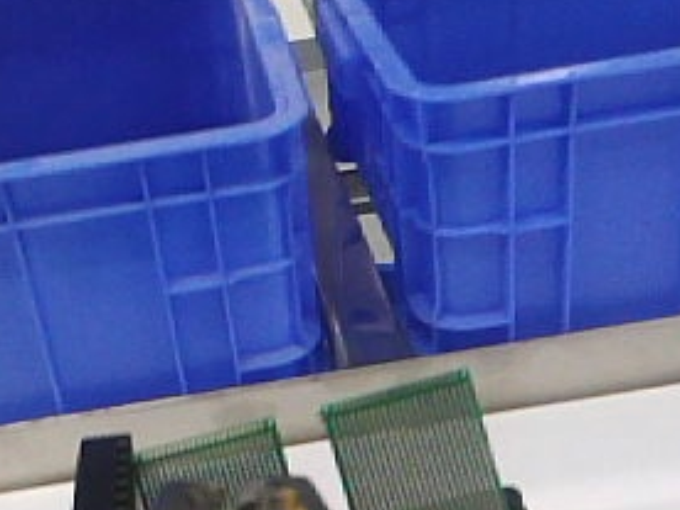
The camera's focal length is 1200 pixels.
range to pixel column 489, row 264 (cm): 61.0
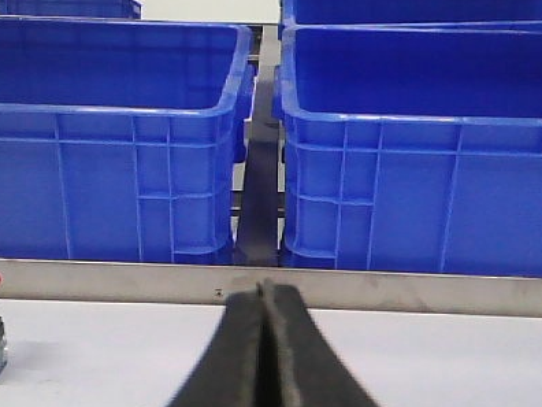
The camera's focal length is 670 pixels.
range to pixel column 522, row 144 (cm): 53.9
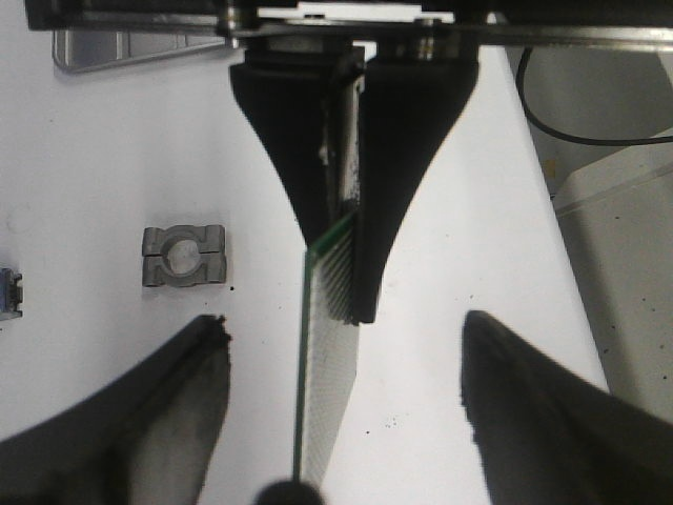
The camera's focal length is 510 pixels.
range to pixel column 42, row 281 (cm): 34.6
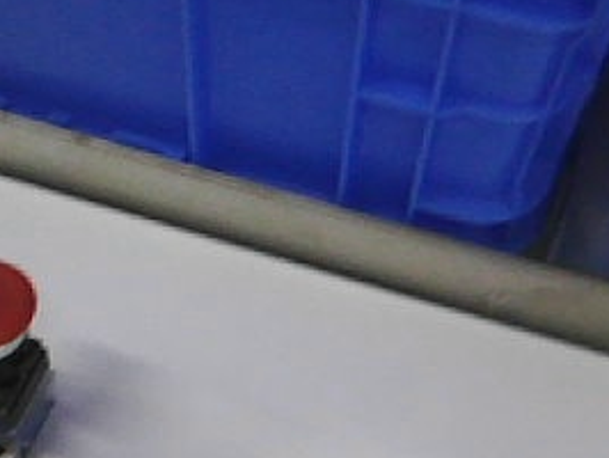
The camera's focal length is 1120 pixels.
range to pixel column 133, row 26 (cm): 42.4
